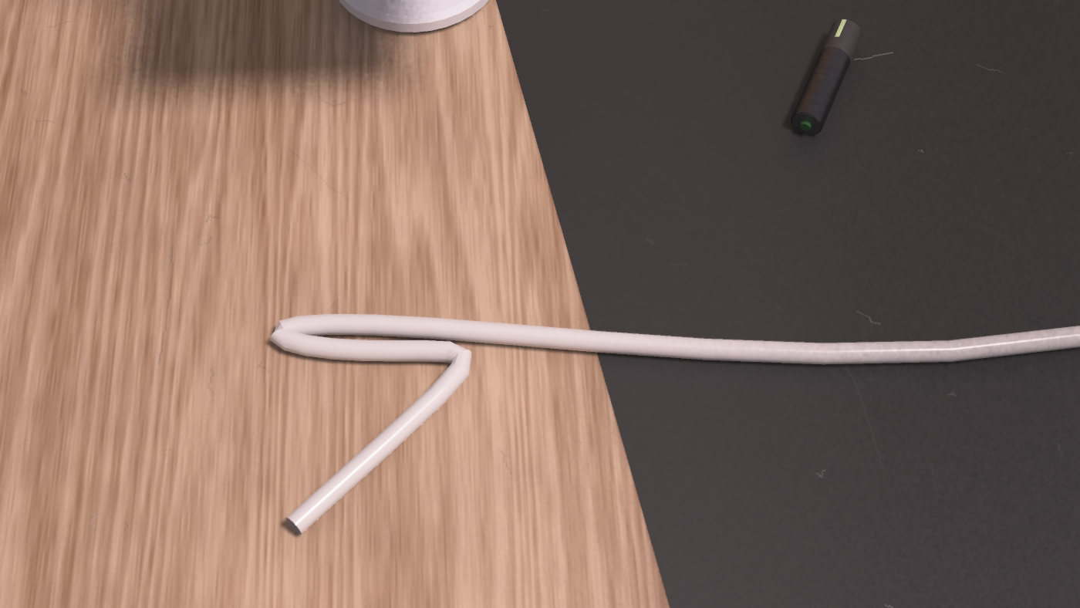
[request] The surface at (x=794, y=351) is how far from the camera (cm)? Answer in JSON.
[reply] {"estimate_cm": 45.7}
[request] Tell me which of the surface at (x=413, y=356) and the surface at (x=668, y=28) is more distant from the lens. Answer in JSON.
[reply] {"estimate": "surface at (x=668, y=28)"}
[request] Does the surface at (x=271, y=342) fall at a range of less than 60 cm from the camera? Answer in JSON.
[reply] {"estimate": true}
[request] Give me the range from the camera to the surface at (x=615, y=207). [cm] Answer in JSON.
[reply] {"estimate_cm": 49.3}
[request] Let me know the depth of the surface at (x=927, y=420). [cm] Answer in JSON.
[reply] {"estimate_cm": 45.0}
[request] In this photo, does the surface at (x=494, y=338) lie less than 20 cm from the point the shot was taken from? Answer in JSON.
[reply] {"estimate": false}
